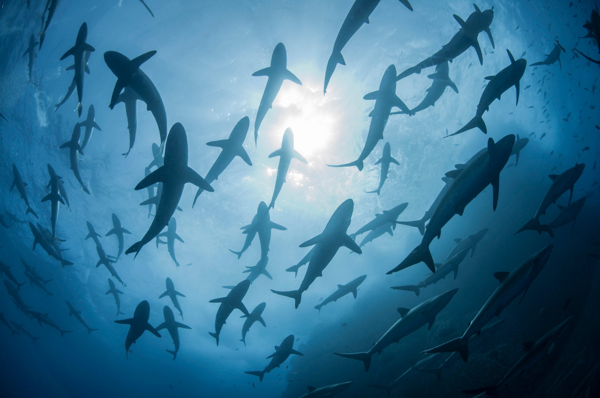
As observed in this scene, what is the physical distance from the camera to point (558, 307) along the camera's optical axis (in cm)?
1207

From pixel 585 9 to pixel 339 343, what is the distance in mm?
29776

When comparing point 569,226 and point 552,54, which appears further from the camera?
point 569,226

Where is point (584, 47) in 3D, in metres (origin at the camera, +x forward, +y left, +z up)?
(15.39, -20.38, 10.84)

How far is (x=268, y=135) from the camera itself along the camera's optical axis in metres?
15.6

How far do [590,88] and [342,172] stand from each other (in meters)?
20.2

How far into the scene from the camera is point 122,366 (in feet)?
189

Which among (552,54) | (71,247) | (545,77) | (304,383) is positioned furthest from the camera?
(71,247)

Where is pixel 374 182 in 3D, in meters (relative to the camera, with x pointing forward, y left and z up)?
(21.42, -7.43, 1.60)

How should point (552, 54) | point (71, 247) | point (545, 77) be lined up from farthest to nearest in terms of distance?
1. point (71, 247)
2. point (545, 77)
3. point (552, 54)

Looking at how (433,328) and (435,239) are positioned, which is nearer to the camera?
(433,328)

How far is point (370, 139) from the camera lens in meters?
6.38

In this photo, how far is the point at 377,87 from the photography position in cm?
1503

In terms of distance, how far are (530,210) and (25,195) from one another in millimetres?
33467

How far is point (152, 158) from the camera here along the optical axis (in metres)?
16.7

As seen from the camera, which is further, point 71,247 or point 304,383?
point 71,247

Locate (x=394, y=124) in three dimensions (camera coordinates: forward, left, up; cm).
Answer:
(1728, -761, 598)

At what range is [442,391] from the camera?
419 inches

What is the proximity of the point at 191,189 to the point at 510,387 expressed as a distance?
22120mm

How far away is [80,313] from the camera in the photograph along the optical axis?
2356cm

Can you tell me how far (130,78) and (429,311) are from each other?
900 cm

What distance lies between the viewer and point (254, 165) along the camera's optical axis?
17.2 metres

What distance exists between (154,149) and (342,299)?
31.2 meters
